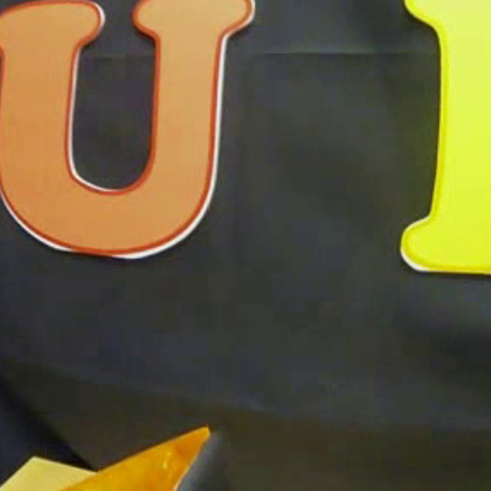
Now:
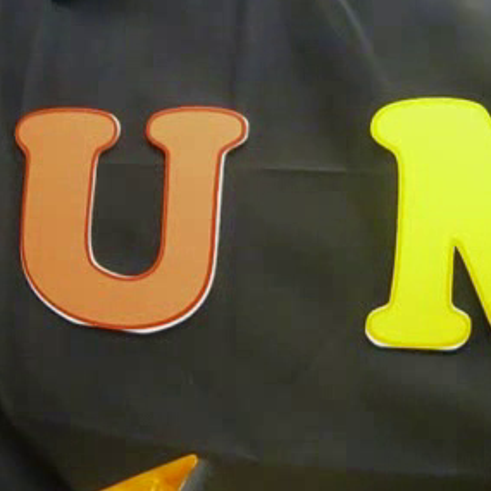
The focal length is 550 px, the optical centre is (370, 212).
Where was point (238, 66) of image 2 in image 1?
out of view
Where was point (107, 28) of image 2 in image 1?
out of view
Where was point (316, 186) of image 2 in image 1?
[338, 73]
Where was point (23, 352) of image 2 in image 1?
[0, 285]
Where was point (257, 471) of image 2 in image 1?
[272, 425]
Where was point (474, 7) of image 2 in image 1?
out of view
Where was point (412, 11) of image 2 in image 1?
out of view
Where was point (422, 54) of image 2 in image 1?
out of view
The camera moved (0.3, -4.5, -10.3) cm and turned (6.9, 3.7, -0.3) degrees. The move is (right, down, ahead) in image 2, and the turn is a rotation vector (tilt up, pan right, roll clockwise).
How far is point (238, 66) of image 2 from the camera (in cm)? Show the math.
Same point in image 1: out of view, so can't triangulate
Depth by eye ≈ 48.5 cm
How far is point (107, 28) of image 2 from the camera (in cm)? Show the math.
Same point in image 1: out of view, so can't triangulate
Depth by eye ≈ 48.4 cm
